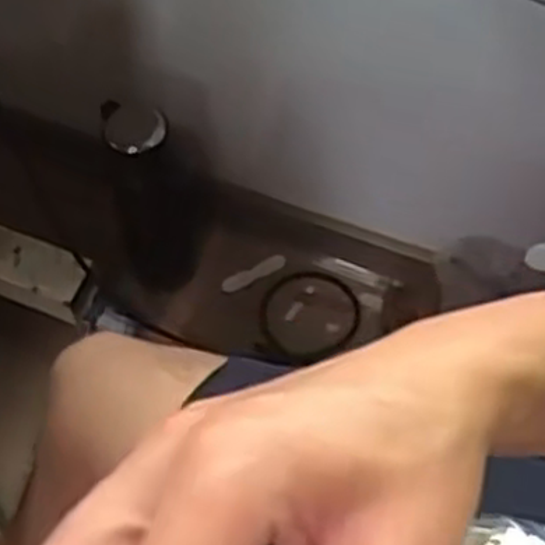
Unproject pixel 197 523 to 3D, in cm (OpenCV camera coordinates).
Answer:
(-1.8, 5.9, 23.1)

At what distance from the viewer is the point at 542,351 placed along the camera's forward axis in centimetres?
29.3

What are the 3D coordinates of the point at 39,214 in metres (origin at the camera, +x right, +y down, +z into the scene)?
(-0.271, -0.068, 1.118)

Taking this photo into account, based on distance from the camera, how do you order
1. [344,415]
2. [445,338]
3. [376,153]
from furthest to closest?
[376,153] → [445,338] → [344,415]

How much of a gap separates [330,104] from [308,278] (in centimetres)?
29.0

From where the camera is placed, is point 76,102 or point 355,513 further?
point 76,102

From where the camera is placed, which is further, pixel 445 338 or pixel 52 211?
pixel 52 211

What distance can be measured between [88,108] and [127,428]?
23.53 inches

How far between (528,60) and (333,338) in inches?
19.61

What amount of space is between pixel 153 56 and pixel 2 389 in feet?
1.427

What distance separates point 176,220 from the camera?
116.9 cm

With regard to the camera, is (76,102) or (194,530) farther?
(76,102)

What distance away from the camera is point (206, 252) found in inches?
47.59

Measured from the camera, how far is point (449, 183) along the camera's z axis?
1008 millimetres

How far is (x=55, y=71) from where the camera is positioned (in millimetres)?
1056

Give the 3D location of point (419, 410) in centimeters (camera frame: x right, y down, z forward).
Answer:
(4.0, 3.7, 26.5)

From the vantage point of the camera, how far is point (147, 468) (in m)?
0.256

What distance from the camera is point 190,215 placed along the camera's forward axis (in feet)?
3.850

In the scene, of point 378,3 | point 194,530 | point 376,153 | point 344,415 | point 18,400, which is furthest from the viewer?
point 18,400

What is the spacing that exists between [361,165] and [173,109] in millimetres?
221

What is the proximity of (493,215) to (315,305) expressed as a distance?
27.1 cm

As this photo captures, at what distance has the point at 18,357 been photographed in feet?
3.782

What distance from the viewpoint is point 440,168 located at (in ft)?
3.264
